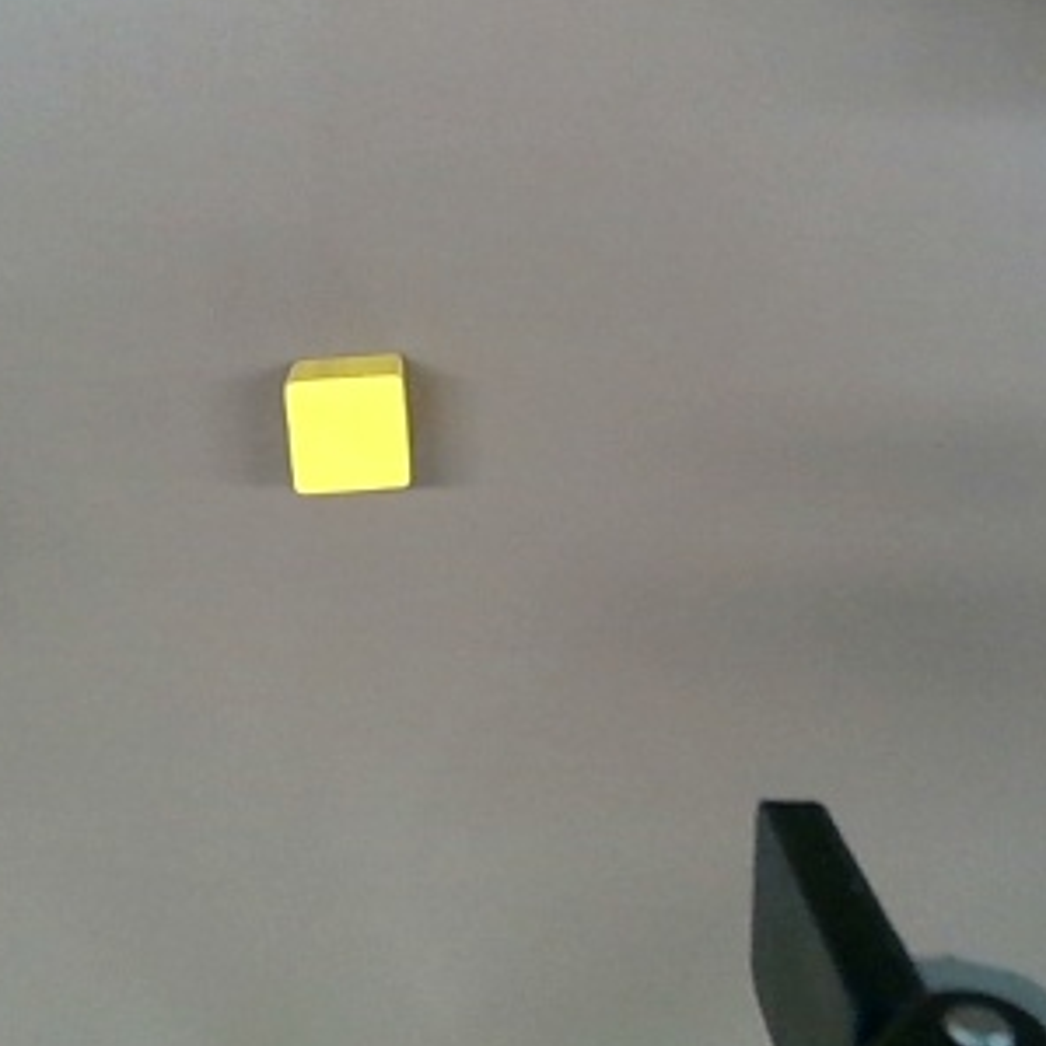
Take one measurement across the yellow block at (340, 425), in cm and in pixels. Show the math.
True span ~ 5.4 cm
Edges: (285, 425), (414, 425)
Span in pixels = 414 - 285 = 129 px
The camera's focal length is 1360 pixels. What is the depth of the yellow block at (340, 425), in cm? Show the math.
Distance from the camera = focal length * true span / span in pixels = 1360 * 5.4 / 129 = 56.9 cm
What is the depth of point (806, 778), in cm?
65.6
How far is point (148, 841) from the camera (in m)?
0.66
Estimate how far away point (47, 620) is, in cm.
64.2
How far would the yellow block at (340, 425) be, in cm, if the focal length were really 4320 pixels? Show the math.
Distance from the camera = focal length * true span / span in pixels = 4320 * 5.4 / 129 = 180.8 cm
